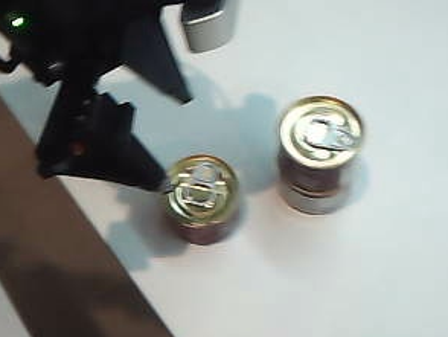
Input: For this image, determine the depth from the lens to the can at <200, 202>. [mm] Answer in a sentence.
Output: The can at <200, 202> lies at roughly 467 mm from the camera.
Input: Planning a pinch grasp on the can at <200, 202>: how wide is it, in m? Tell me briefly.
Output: The estimated width of the can at <200, 202> is 0.051 m.
